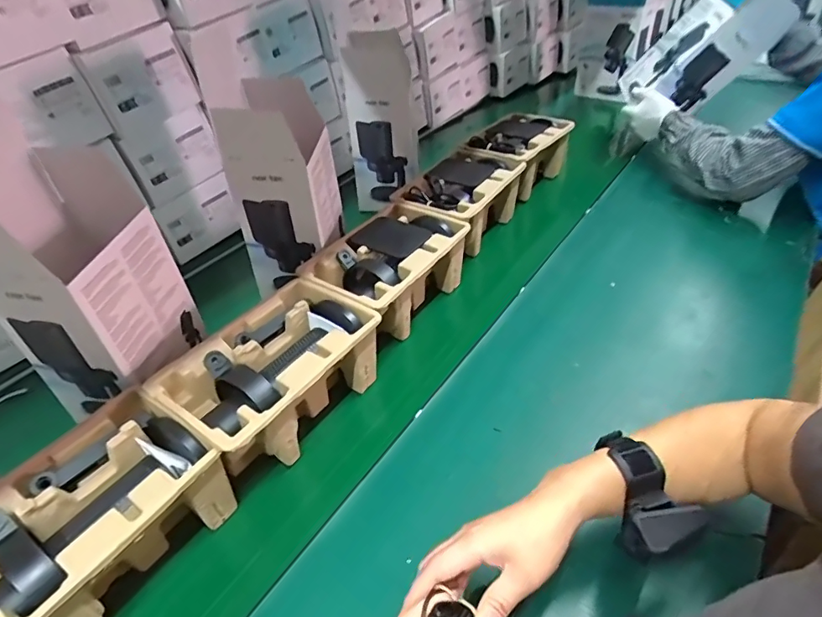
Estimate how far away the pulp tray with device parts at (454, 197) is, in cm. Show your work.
Endpoints: (525, 165), (465, 243)
True span ≈ 17.7 cm
Span in the image = √((525 - 465)² + (243 - 165)²) = 98 px
Focal length ≈ 480 px
Distance = focal length · true span / span in the image = 480 · 17.7 / 98 = 86.7 cm
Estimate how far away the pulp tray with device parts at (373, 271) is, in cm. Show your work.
Endpoints: (298, 274), (469, 225)
True span ≈ 26.1 cm
Span in the image = √((469 - 298)² + (274 - 225)²) = 178 px
Distance = focal length · true span / span in the image = 480 · 26.1 / 178 = 70.4 cm
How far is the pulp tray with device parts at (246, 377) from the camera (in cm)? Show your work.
Endpoints: (198, 437), (377, 313)
True span ≈ 25.6 cm
Span in the image = √((377 - 198)² + (437 - 313)²) = 218 px
Distance = focal length · true span / span in the image = 480 · 25.6 / 218 = 56.4 cm
